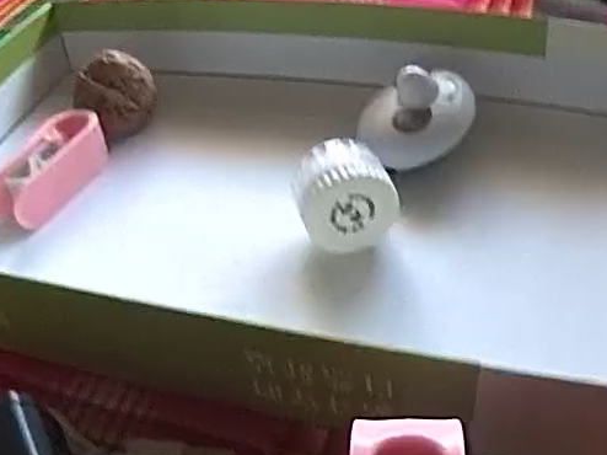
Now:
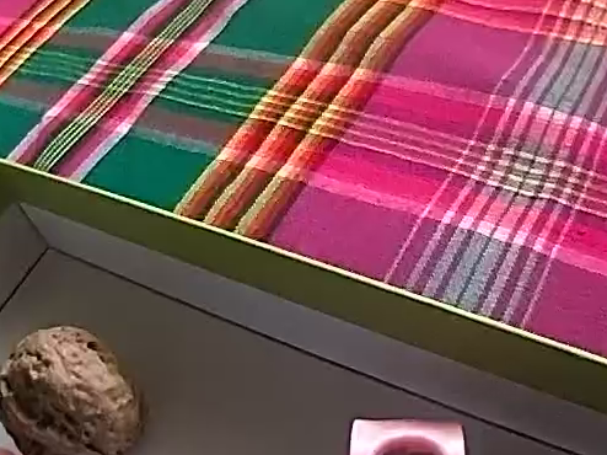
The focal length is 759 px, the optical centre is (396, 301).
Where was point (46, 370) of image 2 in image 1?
[114, 59]
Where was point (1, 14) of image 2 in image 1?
out of view
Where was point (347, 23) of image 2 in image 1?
out of view
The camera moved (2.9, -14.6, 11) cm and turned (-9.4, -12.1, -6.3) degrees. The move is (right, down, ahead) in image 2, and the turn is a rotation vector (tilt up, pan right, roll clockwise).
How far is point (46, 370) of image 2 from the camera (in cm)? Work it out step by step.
Match in image 1: (114, 59)
Lens distortion: too large to triangulate
Estimated depth ≈ 13.0 cm
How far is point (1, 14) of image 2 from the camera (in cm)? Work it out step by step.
Match in image 1: out of view, so can't triangulate
Estimated depth ≈ 27.2 cm
